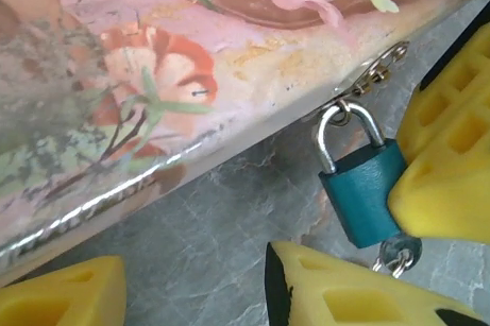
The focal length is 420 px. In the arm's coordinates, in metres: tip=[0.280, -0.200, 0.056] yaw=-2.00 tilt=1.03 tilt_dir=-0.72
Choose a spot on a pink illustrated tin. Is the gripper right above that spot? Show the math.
Pink illustrated tin: pixel (120, 14)
Where the gripper would land: (133, 287)
Offset right in the picture ≈ -0.029 m
Offset up in the picture ≈ 0.033 m
Picture right, in the arm's axes = (cos(yaw), sin(yaw)) = (cos(-2.00), sin(-2.00)) = (-0.416, -0.909)
Picture up, in the arm's axes = (-sin(yaw), cos(yaw)) = (0.909, -0.416)
Move = offset right × picture right + offset up × picture up = -0.029 × (-0.416, -0.909) + 0.033 × (0.909, -0.416) = (0.042, 0.013) m
Target = tip + move = (0.280, -0.200) + (0.042, 0.013) = (0.322, -0.187) m
Distance to move = √(0.042² + 0.013²) = 0.044 m
Lined up (within 0.02 m)? 0.044 ≥ 0.02, so no
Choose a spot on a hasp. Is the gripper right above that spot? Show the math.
Hasp: pixel (375, 72)
Where the gripper would land: (133, 287)
Offset right in the picture ≈ 0.036 m
Offset up in the picture ≈ 0.043 m
Picture right, in the arm's axes = (cos(yaw), sin(yaw)) = (cos(-2.00), sin(-2.00)) = (-0.416, -0.909)
Picture up, in the arm's axes = (-sin(yaw), cos(yaw)) = (0.909, -0.416)
Move = offset right × picture right + offset up × picture up = 0.036 × (-0.416, -0.909) + 0.043 × (0.909, -0.416) = (0.024, -0.051) m
Target = tip + move = (0.280, -0.200) + (0.024, -0.051) = (0.304, -0.251) m
Distance to move = √(0.024² + (-0.051)²) = 0.056 m
Lined up (within 0.02 m)? 0.056 ≥ 0.02, so no
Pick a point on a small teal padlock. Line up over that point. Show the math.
Small teal padlock: pixel (362, 192)
Where the gripper would land: (133, 287)
Offset right in the picture ≈ 0.051 m
Offset up in the picture ≈ 0.022 m
Picture right, in the arm's axes = (cos(yaw), sin(yaw)) = (cos(-2.00), sin(-2.00)) = (-0.416, -0.909)
Picture up, in the arm's axes = (-sin(yaw), cos(yaw)) = (0.909, -0.416)
Move = offset right × picture right + offset up × picture up = 0.051 × (-0.416, -0.909) + 0.022 × (0.909, -0.416) = (-0.001, -0.056) m
Target = tip + move = (0.280, -0.200) + (-0.001, -0.056) = (0.279, -0.256) m
Distance to move = √((-0.001)² + (-0.056)²) = 0.056 m
Lined up before moving (within 0.02 m)? 0.056 ≥ 0.02, so no
